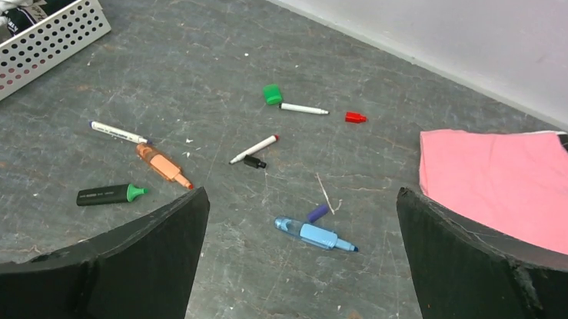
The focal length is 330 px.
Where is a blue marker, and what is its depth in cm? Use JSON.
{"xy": [320, 237], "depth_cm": 44.3}
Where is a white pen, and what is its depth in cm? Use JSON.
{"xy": [100, 127], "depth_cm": 52.7}
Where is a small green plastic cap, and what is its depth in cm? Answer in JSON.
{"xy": [272, 91], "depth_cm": 56.2}
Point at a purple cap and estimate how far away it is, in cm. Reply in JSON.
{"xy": [322, 210], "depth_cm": 46.8}
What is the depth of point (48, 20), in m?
0.538
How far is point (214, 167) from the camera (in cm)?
50.5
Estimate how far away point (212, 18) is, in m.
0.666
